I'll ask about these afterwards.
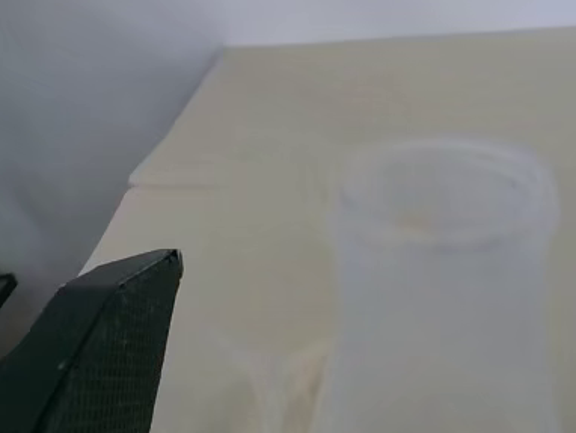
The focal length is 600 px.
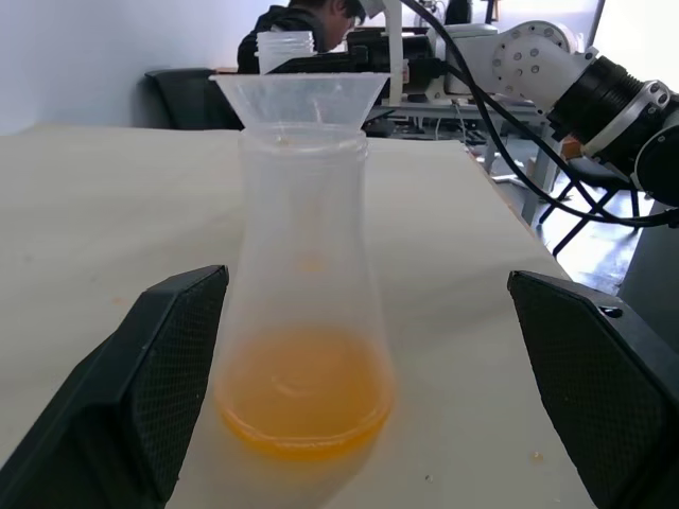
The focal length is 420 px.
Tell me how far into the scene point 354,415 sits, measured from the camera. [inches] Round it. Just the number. 8
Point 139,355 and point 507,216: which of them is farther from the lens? point 507,216
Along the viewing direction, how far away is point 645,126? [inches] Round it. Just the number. 11
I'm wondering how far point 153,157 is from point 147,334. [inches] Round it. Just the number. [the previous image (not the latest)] 17
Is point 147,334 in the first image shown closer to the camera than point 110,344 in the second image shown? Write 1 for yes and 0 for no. 0
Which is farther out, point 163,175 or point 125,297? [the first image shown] point 163,175
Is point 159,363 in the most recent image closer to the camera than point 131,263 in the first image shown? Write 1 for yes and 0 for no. 1
